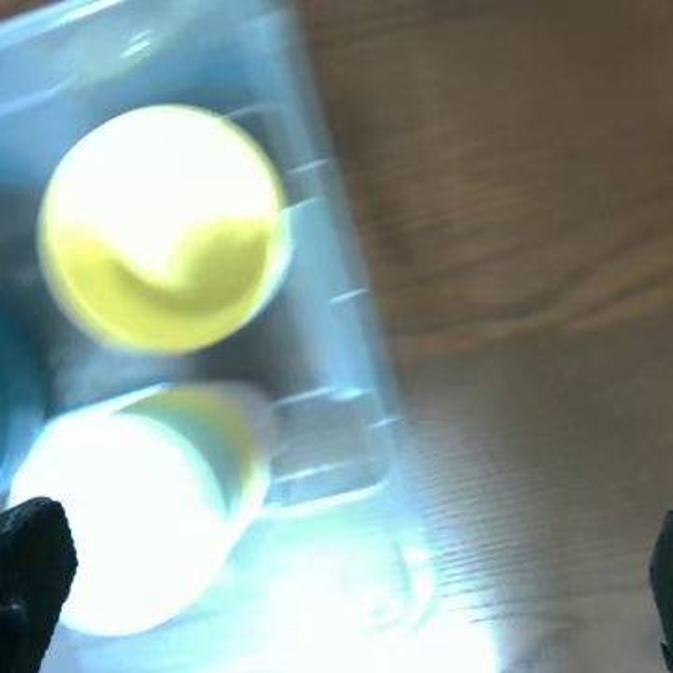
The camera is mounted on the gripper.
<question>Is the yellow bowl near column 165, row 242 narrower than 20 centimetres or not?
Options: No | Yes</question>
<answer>Yes</answer>
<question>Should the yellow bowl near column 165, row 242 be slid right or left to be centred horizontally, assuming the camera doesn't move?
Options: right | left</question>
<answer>right</answer>
